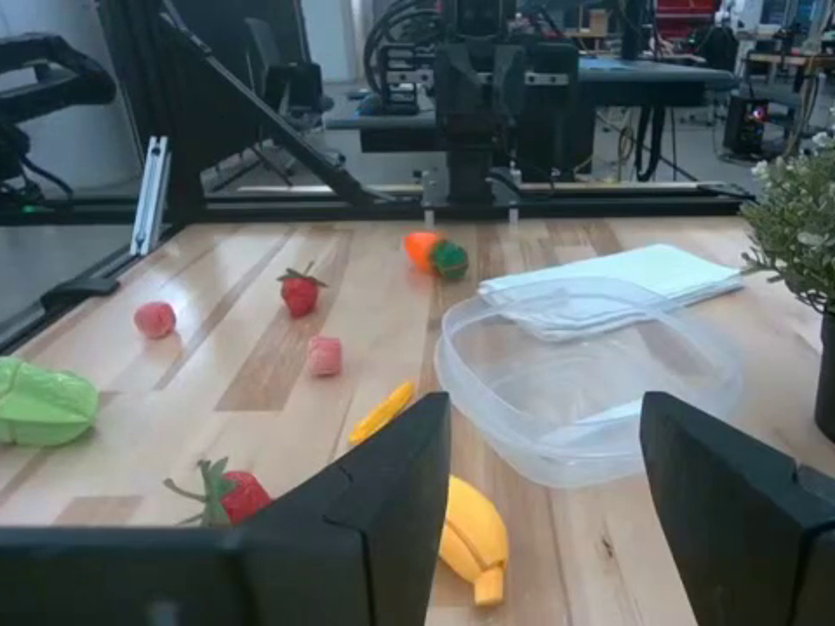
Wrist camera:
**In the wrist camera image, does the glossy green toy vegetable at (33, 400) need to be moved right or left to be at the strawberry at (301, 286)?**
right

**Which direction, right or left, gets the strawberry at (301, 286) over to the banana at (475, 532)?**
right

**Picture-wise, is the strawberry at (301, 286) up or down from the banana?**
up

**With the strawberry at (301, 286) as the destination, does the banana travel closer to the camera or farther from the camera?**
farther

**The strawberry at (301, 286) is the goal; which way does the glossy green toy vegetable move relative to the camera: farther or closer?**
farther

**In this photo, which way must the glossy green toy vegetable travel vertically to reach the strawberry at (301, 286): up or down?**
up

